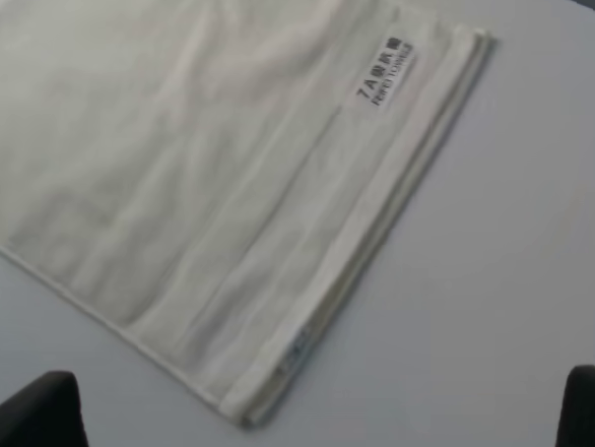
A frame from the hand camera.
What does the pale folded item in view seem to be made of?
Soft woven fabric
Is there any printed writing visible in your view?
Yes, there is printed writing in view.
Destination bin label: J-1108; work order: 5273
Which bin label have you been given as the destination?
The destination bin label is J-1108.
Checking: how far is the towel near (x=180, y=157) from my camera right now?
46.9 centimetres
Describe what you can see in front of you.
A folded, off-white towel with a small printed label near one end lies on a plain, pale grey surface. Dark tips, probably parts of your gripper, show at the lower left and lower right edges. The picture is slightly blurry.
